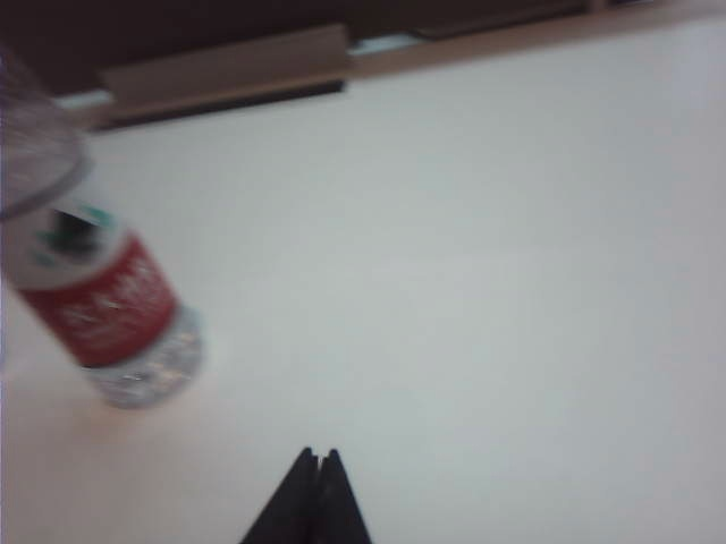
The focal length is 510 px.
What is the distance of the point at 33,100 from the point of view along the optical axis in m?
0.217

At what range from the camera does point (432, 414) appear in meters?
0.243

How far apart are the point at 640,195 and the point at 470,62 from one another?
13.48 inches

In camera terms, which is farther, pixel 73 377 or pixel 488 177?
pixel 488 177

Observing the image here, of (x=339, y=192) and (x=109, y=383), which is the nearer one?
(x=109, y=383)

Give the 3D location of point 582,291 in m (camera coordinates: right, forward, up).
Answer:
(0.117, 0.284, -0.012)

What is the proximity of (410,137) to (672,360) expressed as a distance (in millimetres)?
317

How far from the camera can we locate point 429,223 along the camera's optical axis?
368 mm

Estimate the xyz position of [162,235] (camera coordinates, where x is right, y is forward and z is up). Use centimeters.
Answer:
(-17.5, 43.8, 3.0)

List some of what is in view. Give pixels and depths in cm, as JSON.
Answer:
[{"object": "bottle", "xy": [102, 302], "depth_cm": 24.6}]

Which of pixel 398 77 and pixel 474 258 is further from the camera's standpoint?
pixel 398 77

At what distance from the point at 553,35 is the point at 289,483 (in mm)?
672

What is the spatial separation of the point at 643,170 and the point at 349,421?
0.272m

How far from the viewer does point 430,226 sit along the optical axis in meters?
0.365

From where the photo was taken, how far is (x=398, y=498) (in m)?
0.215

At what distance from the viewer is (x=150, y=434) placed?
27.1 centimetres

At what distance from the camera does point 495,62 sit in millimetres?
597

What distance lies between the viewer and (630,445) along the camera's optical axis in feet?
0.692
